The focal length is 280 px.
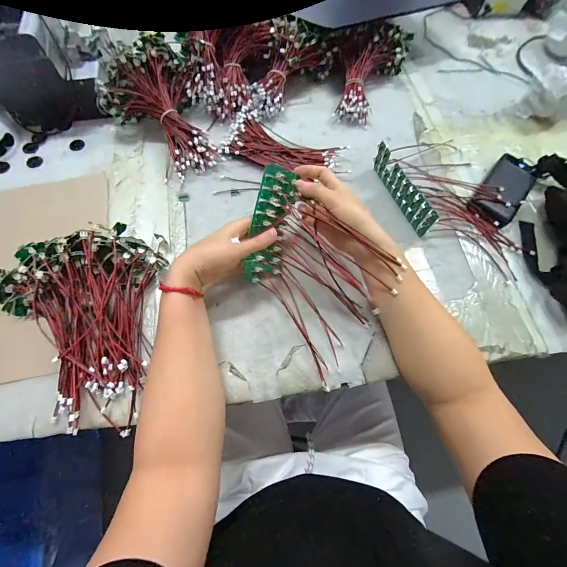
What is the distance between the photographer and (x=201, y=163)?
48.7 cm

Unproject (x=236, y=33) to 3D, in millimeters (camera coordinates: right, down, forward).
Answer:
(-86, -459, 520)

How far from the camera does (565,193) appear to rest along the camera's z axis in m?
0.487

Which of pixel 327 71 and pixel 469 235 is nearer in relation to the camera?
pixel 469 235

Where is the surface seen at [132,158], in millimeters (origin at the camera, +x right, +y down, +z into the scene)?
(-268, -222, 501)

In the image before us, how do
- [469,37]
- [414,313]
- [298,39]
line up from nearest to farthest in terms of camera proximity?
[414,313] < [298,39] < [469,37]

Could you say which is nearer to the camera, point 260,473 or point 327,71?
point 260,473

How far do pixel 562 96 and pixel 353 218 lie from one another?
1.779 feet

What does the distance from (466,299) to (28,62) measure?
77.0 centimetres

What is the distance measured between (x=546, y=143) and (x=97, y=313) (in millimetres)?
875

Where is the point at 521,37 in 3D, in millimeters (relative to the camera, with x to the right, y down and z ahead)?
(585, -606, 696)

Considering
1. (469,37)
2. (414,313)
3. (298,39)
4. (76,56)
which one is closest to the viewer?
(414,313)

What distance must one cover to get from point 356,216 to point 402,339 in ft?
0.554

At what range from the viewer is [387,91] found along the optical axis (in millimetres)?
606

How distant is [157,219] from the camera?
46.2cm

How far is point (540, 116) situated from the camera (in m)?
0.579

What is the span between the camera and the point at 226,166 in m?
0.498

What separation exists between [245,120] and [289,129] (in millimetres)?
90

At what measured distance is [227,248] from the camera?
1.124 ft

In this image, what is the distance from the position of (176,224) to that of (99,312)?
17.5 centimetres

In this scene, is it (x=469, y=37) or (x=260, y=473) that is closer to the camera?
(x=260, y=473)

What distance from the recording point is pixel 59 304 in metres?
0.367

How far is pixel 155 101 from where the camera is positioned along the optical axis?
470 mm
